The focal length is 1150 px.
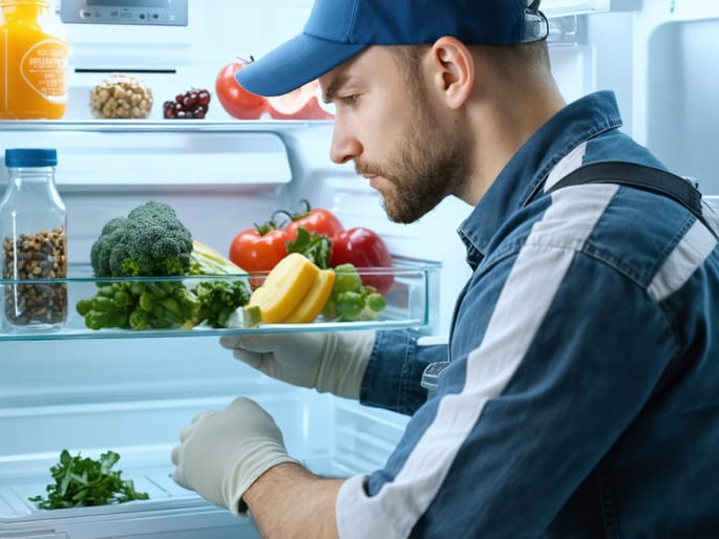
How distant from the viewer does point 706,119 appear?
4.88 feet

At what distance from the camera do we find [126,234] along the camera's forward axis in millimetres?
1640

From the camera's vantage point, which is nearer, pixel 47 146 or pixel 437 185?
pixel 437 185

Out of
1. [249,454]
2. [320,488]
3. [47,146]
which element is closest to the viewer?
[320,488]

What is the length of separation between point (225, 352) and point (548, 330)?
4.25 feet

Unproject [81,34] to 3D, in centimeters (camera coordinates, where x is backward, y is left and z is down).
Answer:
(-192, 47, -40)

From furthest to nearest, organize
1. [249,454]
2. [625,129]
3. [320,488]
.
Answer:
[625,129] → [249,454] → [320,488]

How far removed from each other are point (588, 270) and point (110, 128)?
45.7 inches

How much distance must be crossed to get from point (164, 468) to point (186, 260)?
0.53m

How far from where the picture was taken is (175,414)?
2.08m

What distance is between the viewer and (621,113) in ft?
5.18

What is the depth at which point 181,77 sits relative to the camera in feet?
6.59

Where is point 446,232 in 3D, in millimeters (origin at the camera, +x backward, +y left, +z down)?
(-1888, -143, -61)

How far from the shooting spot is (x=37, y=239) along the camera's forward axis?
164 centimetres

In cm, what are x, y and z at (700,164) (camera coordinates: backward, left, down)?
(-150, -45, -14)

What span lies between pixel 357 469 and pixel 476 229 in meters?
0.99

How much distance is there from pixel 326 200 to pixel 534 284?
122 cm

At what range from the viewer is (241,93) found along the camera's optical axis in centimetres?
192

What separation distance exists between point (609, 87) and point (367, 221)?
60cm

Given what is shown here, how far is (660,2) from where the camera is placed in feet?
4.94

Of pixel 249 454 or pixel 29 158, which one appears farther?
pixel 29 158

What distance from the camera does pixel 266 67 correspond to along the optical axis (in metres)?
1.25

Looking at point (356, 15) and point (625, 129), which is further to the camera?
point (625, 129)
